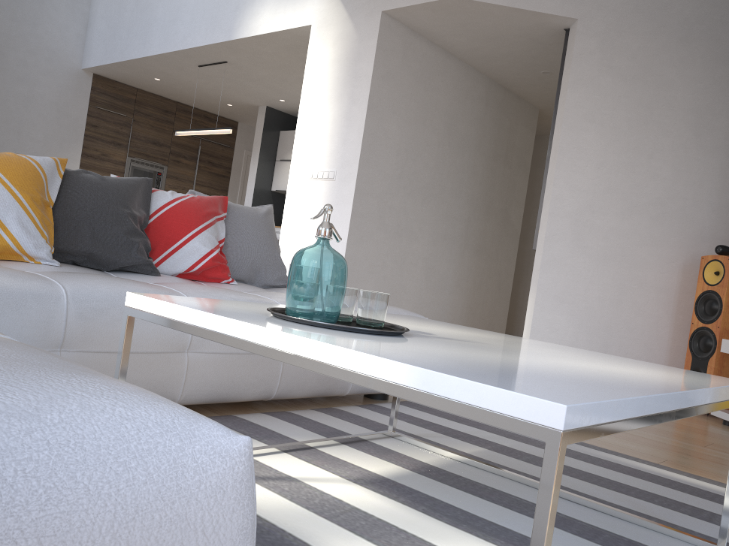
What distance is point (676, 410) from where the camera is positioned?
1189 mm

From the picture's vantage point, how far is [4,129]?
7.54 metres

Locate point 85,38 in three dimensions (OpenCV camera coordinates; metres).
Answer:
(-3.38, -2.84, 8.10)

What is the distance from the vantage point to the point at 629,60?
15.0 feet

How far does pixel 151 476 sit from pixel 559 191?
4352 mm

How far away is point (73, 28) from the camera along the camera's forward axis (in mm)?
7977

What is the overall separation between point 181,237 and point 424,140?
311 centimetres

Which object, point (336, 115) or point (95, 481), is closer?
point (95, 481)

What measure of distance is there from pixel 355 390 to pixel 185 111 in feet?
24.3

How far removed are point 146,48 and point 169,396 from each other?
597 centimetres

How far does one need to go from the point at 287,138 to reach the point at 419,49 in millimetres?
3647

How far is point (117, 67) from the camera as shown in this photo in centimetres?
775

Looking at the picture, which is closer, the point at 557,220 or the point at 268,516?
the point at 268,516

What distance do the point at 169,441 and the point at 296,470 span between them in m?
1.29

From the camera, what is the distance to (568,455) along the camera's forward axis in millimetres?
2467

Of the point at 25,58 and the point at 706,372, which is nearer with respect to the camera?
the point at 706,372

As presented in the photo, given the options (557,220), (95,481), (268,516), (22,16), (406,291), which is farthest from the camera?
(22,16)

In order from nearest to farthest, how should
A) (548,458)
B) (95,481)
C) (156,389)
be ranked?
(95,481), (548,458), (156,389)

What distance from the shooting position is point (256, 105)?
864 centimetres

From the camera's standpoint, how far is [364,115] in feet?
16.2

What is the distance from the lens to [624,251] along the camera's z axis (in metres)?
4.59

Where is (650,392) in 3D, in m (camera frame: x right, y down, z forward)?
(0.48, 0.20, 1.11)

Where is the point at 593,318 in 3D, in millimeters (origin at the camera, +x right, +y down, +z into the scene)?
(1574, 310, 4582)
